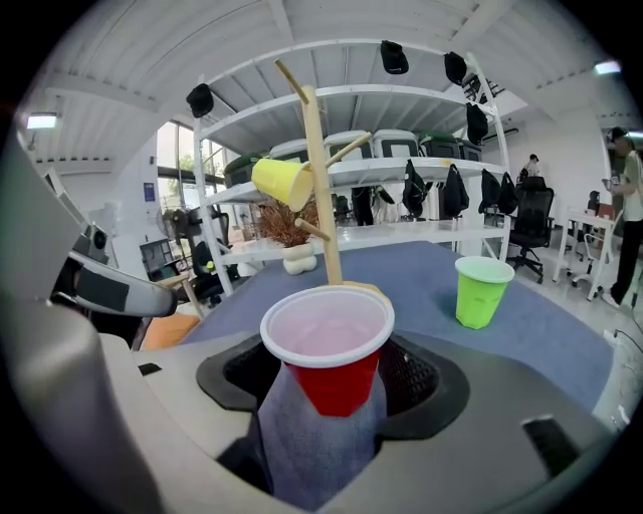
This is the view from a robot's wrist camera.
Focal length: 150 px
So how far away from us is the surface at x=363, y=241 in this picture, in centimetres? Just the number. 73
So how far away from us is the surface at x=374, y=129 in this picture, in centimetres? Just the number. 97
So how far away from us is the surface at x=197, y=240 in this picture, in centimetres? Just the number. 126
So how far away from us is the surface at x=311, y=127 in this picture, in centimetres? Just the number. 16
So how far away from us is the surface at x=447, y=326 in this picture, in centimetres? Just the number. 16
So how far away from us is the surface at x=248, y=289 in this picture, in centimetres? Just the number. 36
